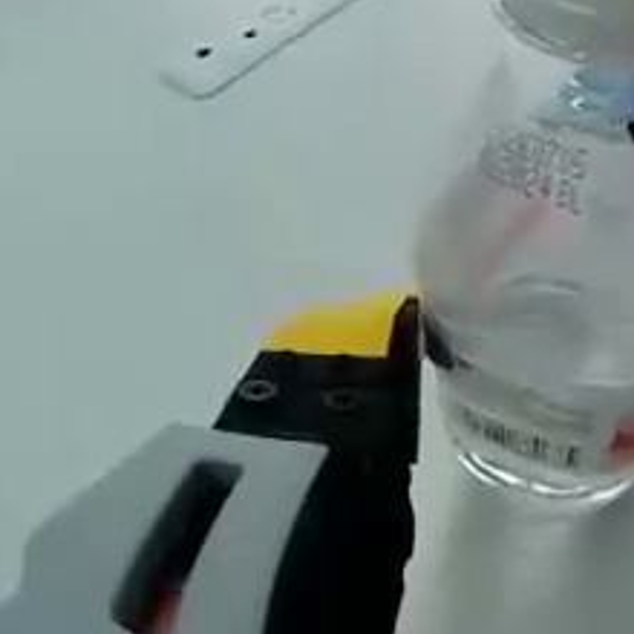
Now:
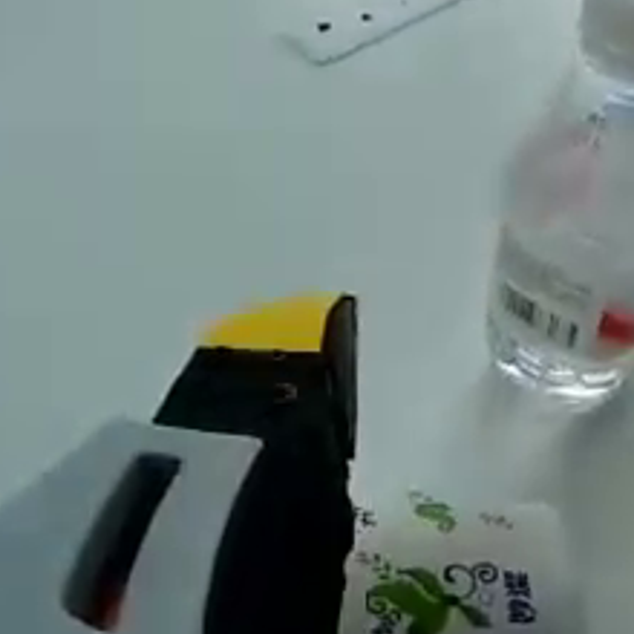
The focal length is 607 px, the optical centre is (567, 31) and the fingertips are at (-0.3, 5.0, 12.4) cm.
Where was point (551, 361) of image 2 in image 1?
[539, 481]
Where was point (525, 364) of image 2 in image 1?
[504, 480]
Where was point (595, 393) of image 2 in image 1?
[606, 494]
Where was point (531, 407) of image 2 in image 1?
[523, 510]
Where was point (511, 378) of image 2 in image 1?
[487, 483]
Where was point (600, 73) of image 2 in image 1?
[551, 53]
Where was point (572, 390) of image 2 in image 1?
[574, 498]
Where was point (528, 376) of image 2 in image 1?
[511, 489]
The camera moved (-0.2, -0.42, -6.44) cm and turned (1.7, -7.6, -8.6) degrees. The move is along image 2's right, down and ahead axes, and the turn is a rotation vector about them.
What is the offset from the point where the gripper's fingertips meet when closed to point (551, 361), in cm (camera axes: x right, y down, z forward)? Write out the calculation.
Same point in image 1: (539, 481)
Lens distortion: too large to triangulate
Estimated depth ≈ 17.4 cm
Right of the camera ≈ -0.5 cm
Down from the camera ≈ 10.6 cm
Offset = (right, down, depth) - fingertips = (-0.5, 10.6, 17.4) - (-0.3, 5.0, 12.4) = (-0.2, 5.6, 5.0) cm
Between the fingers? no
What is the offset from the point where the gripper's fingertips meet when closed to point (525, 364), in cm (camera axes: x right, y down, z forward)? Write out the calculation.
Same point in image 1: (504, 480)
Lens distortion: too large to triangulate
Estimated depth ≈ 18.5 cm
Right of the camera ≈ -1.4 cm
Down from the camera ≈ 11.4 cm
Offset = (right, down, depth) - fingertips = (-1.4, 11.4, 18.5) - (-0.3, 5.0, 12.4) = (-1.1, 6.4, 6.1) cm
Between the fingers? no
